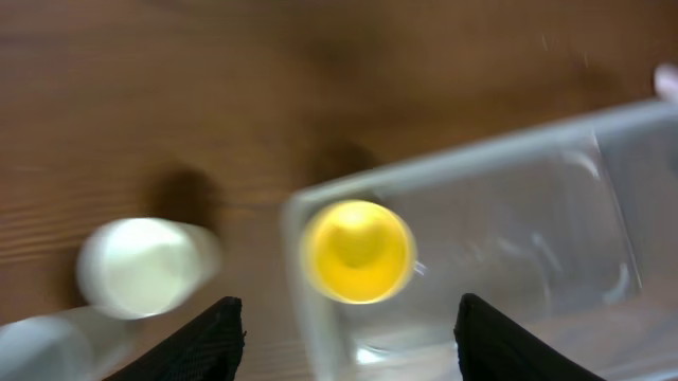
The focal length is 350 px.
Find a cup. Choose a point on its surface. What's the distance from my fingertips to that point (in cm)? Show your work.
Where the fingertips would meet: pixel (338, 312), depth ≈ 9.5 cm
Cup: pixel (149, 257), depth ≈ 26.9 cm
Forward = object depth - fingertip depth = 26.9 - 9.5 = 17.4 cm
Right of the fingertips ≈ -15.0 cm
Down from the fingertips ≈ 1.9 cm
Total distance = sqrt(forward^2 + right^2 + down^2) = sqrt(17.4^2 + (-15.0)^2 + 1.9^2) = 23.1 cm
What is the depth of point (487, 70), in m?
0.35
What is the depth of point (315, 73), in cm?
35.4
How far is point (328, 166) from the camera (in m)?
0.35
